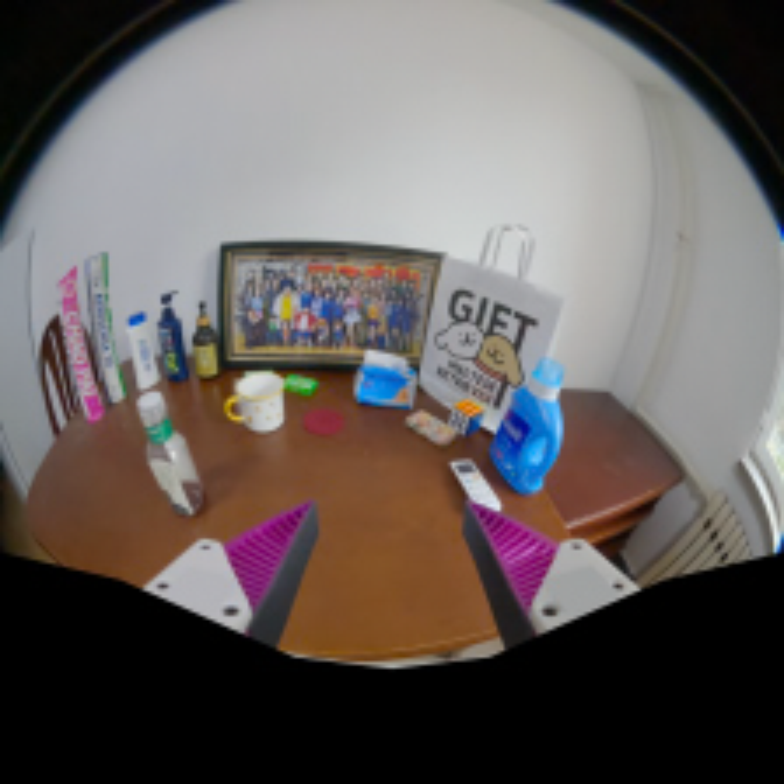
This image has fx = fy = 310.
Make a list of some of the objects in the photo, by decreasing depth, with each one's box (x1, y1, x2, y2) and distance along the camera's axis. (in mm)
- framed group photo: [220, 242, 444, 368], 733 mm
- blue tissue pack: [354, 364, 416, 410], 700 mm
- brown bottle: [192, 301, 220, 378], 643 mm
- red round coaster: [304, 410, 343, 434], 629 mm
- white gift bag: [420, 224, 564, 430], 614 mm
- dark blue pump bottle: [158, 290, 189, 382], 588 mm
- white blue bottle: [126, 312, 161, 392], 541 mm
- white mug: [224, 371, 284, 434], 528 mm
- white remote control: [452, 458, 500, 511], 526 mm
- blue detergent bottle: [490, 357, 564, 494], 486 mm
- clear glass bottle: [136, 392, 203, 514], 309 mm

